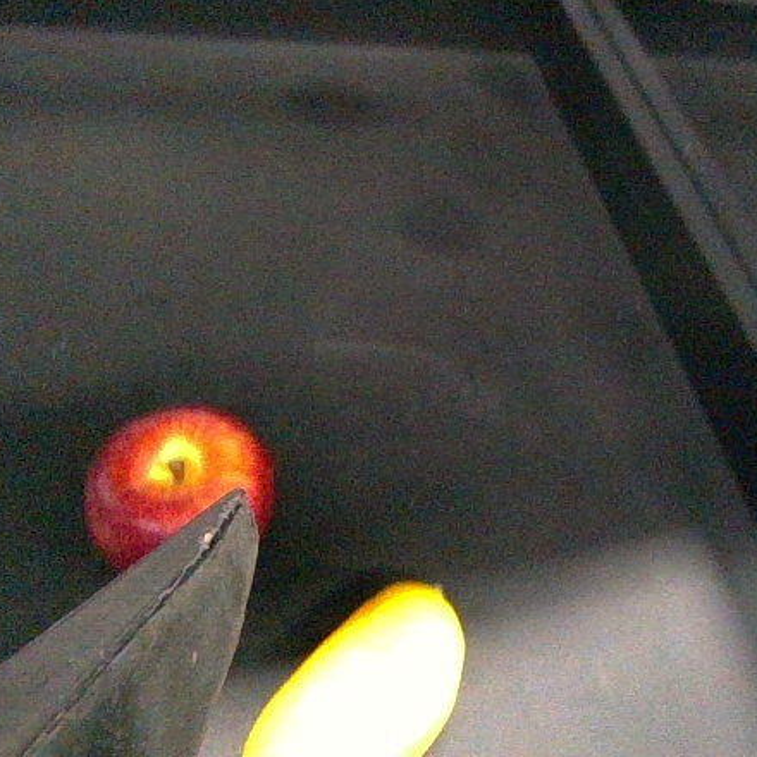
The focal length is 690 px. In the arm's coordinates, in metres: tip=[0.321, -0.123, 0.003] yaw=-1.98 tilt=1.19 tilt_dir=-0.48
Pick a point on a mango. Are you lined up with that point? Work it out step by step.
Mango: pixel (362, 680)
Going straight down, the gripper lands at: (382, 734)
Gap right in the image ≈ -0.010 m
Gap up in the image ≈ 0.018 m
Image right, in the arm's axes = (cos(yaw), sin(yaw)) = (cos(-1.98), sin(-1.98)) = (-0.398, -0.917)
Image up, in the arm's axes = (-sin(yaw), cos(yaw)) = (0.917, -0.398)
Move = gap right · image right + gap up · image up = -0.010 · (-0.398, -0.917) + 0.018 · (0.917, -0.398) = (0.020, 0.002) m
New position = tip + move = (0.321, -0.123) + (0.020, 0.002) = (0.341, -0.121) m
Length of the move = √(0.020² + 0.002²) = 0.02010 m
Lined up (within 0.02 m)? 0.02010 ≥ 0.02, so no
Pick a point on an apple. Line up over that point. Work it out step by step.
Apple: pixel (178, 479)
Going straight down, the gripper lands at: (382, 734)
Gap right in the image ≈ -0.093 m
Gap up in the image ≈ 0.085 m
Image right, in the arm's axes = (cos(yaw), sin(yaw)) = (cos(-1.98), sin(-1.98)) = (-0.398, -0.917)
Image up, in the arm's axes = (-sin(yaw), cos(yaw)) = (0.917, -0.398)
Move = gap right · image right + gap up · image up = -0.093 · (-0.398, -0.917) + 0.085 · (0.917, -0.398) = (0.115, 0.051) m
New position = tip + move = (0.321, -0.123) + (0.115, 0.051) = (0.436, -0.072) m
Length of the move = √(0.115² + 0.051²) = 0.126 m
Lined up to begin with (within 0.02 m)? 0.126 ≥ 0.02, so no
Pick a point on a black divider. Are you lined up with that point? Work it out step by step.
Black divider: pixel (690, 312)
Going straight down, the gripper lands at: (382, 734)
Gap right in the image ≈ 0.186 m
Gap up in the image ≈ 0.260 m
Image right, in the arm's axes = (cos(yaw), sin(yaw)) = (cos(-1.98), sin(-1.98)) = (-0.398, -0.917)
Image up, in the arm's axes = (-sin(yaw), cos(yaw)) = (0.917, -0.398)
Move = gap right · image right + gap up · image up = 0.186 · (-0.398, -0.917) + 0.260 · (0.917, -0.398) = (0.164, -0.274) m
New position = tip + move = (0.321, -0.123) + (0.164, -0.274) = (0.485, -0.397) m
Length of the move = √(0.164² + (-0.274)²) = 0.319 m
Lined up (within 0.02 m)? 0.319 ≥ 0.02, so no
